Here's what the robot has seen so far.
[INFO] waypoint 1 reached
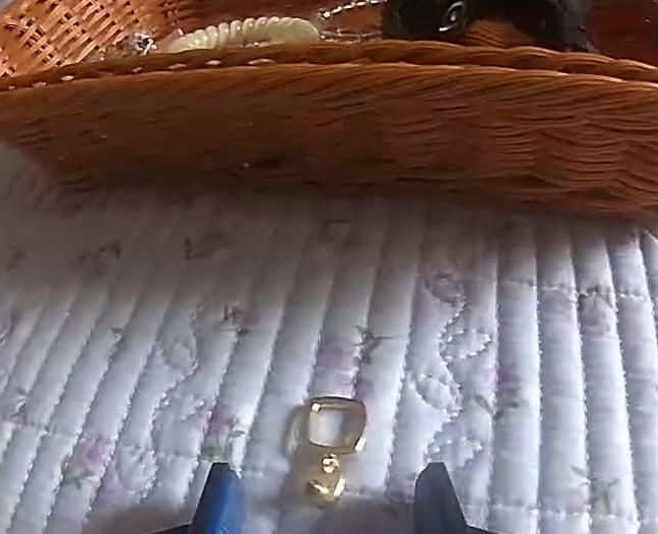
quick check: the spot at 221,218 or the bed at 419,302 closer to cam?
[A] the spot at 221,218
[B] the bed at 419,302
[B] the bed at 419,302
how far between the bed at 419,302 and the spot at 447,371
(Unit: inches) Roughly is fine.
1 inch
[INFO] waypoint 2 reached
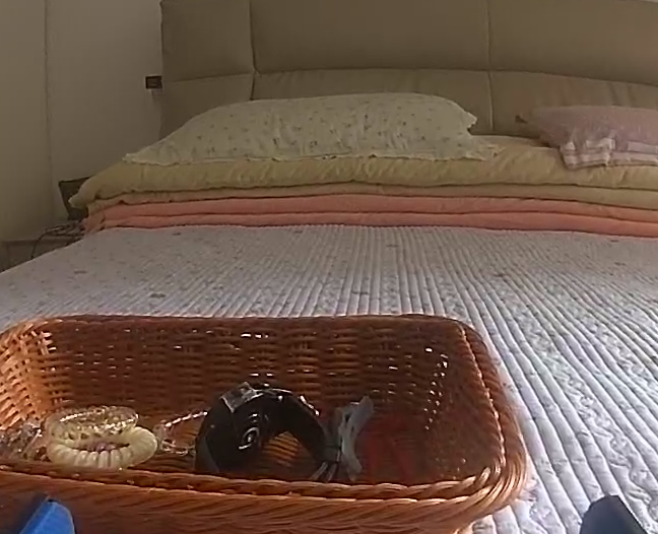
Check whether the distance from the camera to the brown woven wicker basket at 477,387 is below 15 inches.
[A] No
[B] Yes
[B] Yes
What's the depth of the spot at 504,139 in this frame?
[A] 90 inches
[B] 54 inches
[B] 54 inches
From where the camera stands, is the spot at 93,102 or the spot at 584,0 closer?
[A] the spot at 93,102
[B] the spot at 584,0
[B] the spot at 584,0
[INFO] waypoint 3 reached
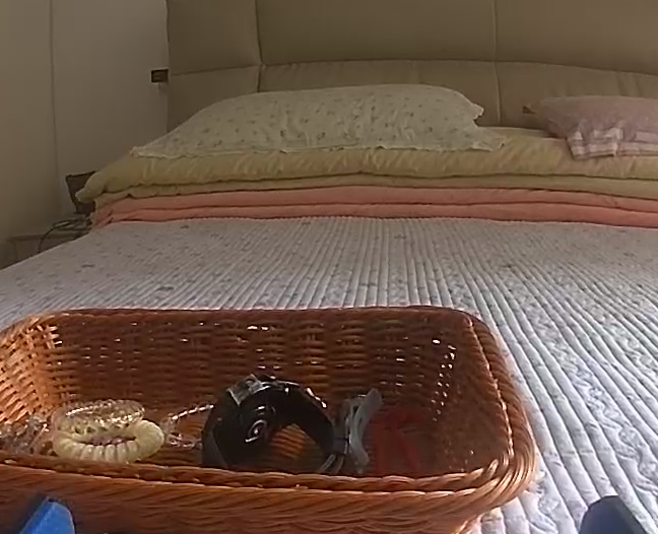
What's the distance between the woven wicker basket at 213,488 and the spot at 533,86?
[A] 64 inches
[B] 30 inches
[A] 64 inches
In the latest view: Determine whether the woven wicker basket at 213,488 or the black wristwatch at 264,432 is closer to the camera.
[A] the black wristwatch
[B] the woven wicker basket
[B] the woven wicker basket
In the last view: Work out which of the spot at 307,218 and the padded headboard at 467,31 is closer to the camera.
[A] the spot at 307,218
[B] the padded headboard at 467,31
[A] the spot at 307,218
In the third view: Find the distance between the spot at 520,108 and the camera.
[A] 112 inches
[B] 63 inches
[B] 63 inches
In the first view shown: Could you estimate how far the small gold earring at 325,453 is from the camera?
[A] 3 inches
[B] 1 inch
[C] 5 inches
[C] 5 inches
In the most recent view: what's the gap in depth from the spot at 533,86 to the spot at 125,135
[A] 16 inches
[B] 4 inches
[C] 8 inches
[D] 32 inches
[A] 16 inches
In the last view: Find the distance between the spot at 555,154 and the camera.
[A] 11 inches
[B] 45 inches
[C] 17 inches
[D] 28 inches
[B] 45 inches
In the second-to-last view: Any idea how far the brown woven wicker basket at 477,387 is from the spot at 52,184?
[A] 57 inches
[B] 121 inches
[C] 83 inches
[C] 83 inches
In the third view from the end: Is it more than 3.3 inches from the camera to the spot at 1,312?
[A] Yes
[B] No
[A] Yes
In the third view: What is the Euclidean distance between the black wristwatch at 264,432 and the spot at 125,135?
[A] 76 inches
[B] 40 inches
[A] 76 inches
